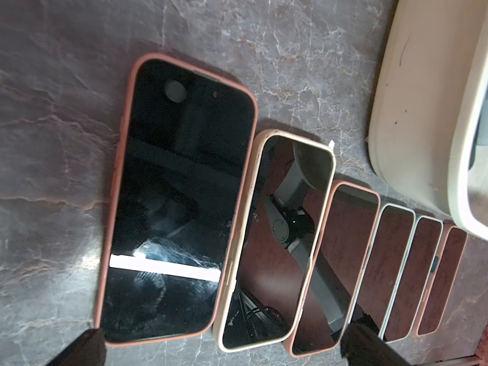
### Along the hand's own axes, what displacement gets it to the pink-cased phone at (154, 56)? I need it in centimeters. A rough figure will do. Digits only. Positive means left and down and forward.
+3, -9, +8

